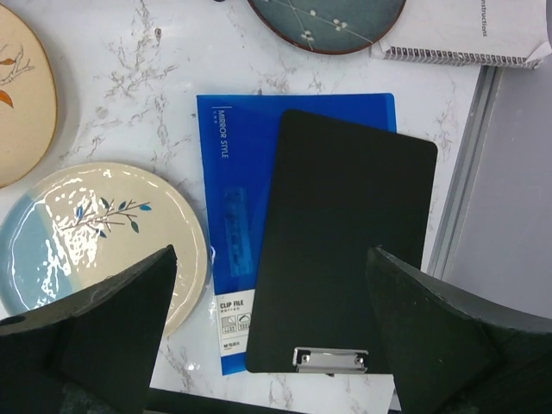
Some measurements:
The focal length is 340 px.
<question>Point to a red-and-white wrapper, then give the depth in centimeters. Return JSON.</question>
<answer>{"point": null, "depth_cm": null}</answer>
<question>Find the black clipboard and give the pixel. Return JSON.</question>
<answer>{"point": [345, 233]}</answer>
